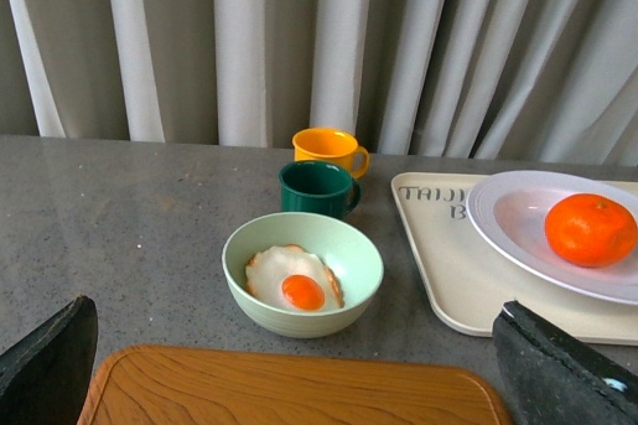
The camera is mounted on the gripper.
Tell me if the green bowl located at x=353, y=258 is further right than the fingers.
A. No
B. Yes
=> B. Yes
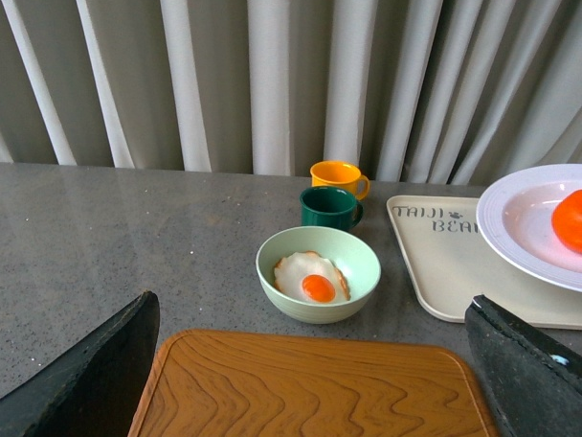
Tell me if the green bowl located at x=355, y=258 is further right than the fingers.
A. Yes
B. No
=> A. Yes
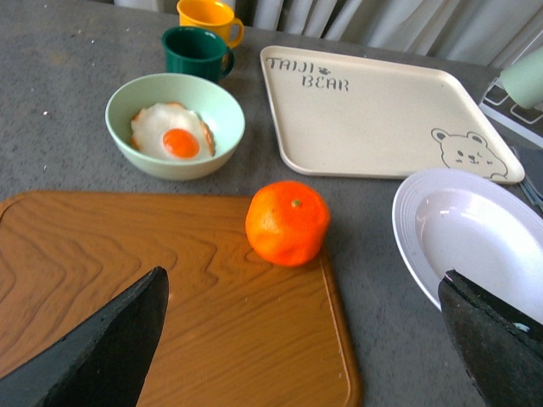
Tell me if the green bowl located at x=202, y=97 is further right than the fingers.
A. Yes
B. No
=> B. No
